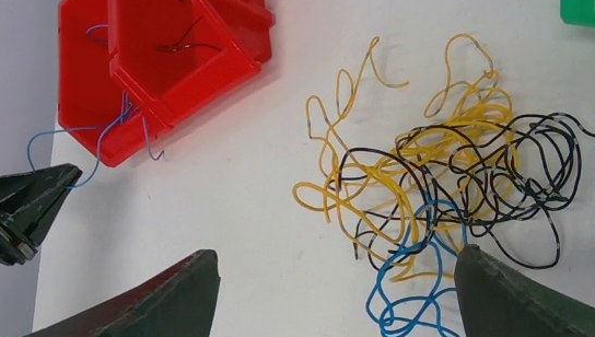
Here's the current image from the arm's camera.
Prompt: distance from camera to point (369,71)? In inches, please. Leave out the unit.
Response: 12.9

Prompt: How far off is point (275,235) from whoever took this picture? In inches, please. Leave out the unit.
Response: 14.5

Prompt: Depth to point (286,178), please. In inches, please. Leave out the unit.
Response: 14.5

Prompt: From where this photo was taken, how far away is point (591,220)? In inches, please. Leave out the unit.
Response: 8.5

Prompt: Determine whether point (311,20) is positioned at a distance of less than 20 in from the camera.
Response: yes

